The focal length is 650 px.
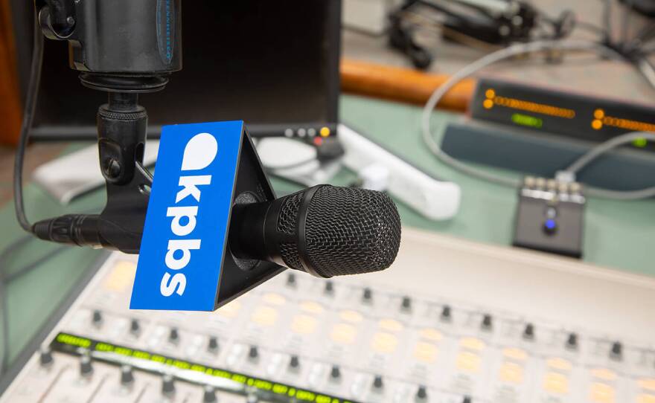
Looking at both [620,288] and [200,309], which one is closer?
[200,309]

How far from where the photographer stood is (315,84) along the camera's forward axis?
0.91 m

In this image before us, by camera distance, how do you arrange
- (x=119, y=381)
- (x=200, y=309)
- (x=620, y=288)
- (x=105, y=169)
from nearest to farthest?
(x=200, y=309), (x=105, y=169), (x=119, y=381), (x=620, y=288)

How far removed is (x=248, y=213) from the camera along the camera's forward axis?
1.29ft

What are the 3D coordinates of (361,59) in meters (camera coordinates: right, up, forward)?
(0.07, 0.27, 1.24)

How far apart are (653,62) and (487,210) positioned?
59 cm

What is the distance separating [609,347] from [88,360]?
0.53m

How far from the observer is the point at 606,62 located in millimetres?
1247

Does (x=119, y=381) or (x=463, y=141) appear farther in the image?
(x=463, y=141)

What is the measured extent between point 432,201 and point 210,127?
53 cm

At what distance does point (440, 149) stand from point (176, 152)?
0.71 meters

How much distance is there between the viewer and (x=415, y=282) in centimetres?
75

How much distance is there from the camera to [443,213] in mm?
890

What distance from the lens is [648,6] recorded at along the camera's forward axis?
1401 mm

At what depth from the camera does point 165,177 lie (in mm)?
397

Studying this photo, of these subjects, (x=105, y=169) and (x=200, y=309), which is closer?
(x=200, y=309)

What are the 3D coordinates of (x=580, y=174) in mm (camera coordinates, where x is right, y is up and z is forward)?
(384, 41, 981)

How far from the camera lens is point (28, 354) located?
0.64 metres

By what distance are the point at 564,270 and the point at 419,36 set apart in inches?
27.7

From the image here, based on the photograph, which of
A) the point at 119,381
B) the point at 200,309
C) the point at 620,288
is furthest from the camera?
the point at 620,288

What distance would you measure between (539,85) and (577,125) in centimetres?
9

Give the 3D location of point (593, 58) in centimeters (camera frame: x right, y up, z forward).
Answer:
(52, 28, 126)

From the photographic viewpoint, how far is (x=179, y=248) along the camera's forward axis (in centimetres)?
38
